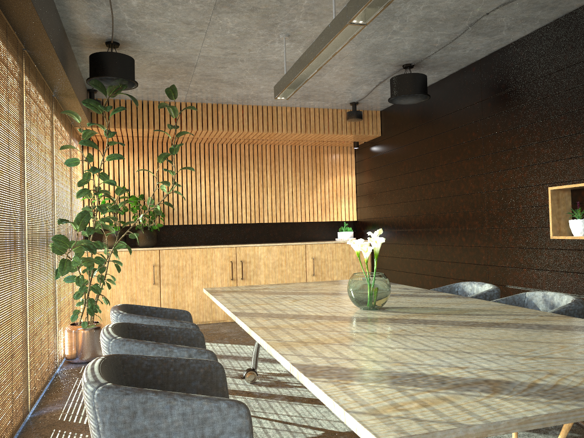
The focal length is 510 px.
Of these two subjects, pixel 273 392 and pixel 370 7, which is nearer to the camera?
pixel 370 7

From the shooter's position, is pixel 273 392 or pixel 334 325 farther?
pixel 273 392

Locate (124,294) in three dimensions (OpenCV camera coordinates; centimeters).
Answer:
(-263, 118, 791)

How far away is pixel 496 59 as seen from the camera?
5.84 m

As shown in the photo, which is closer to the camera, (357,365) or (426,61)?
(357,365)

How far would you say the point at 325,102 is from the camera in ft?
26.4

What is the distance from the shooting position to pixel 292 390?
15.4 feet

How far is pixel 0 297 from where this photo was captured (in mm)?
3414

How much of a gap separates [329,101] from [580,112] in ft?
12.9

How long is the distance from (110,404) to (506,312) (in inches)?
93.8

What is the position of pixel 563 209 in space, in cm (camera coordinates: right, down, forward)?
(259, -9, 484)

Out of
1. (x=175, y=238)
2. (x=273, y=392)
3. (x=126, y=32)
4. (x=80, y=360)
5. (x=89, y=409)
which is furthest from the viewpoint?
(x=175, y=238)

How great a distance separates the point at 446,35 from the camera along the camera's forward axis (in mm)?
5334

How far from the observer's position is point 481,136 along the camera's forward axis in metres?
6.12

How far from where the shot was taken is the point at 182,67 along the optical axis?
613 cm

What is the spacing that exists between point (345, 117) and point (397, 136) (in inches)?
37.6

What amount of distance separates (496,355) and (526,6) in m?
3.85

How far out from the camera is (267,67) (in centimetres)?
622

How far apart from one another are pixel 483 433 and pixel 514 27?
4.90 meters

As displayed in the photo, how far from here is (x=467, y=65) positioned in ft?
20.9

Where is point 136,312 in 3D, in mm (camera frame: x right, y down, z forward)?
(-1261, 757, 4103)

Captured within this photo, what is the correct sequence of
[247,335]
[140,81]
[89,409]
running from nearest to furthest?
[89,409] < [140,81] < [247,335]

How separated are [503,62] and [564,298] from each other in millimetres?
3092
